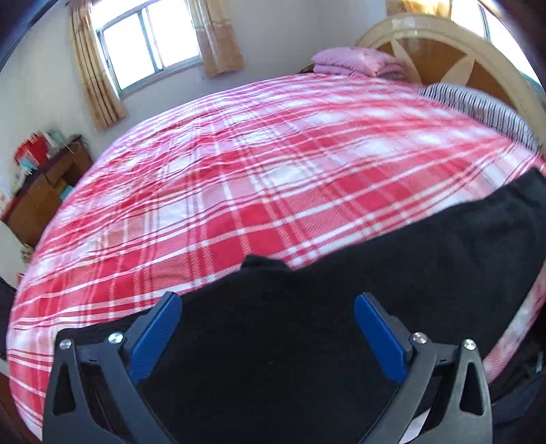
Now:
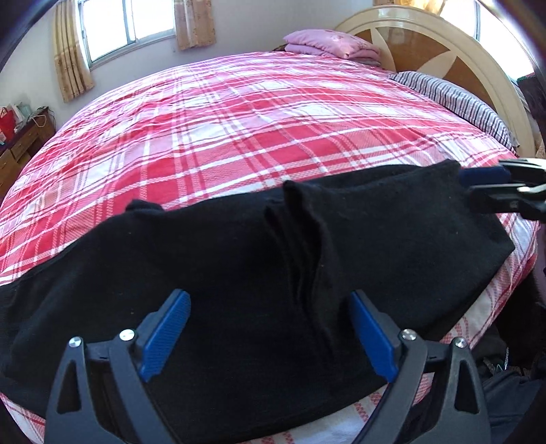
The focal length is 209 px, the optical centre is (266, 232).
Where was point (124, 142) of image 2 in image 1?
[195, 181]
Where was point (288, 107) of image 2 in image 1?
[351, 144]
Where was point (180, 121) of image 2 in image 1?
[250, 160]
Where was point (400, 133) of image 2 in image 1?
[450, 166]
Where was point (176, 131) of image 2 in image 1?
[253, 172]
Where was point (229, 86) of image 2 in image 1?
[284, 120]
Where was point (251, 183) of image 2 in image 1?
[351, 233]
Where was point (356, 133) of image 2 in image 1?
[417, 173]
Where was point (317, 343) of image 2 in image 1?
hidden
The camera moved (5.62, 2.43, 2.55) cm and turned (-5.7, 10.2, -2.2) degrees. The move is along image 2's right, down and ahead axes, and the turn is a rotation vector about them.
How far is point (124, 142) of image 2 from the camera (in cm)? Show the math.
Same point in image 1: (195, 181)
Lens distortion: too large to triangulate
Depth by eye ≈ 23.2 cm
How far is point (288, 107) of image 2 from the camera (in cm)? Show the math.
Same point in image 1: (351, 144)
Lens distortion: too large to triangulate
Depth by eye ≈ 27.0 cm
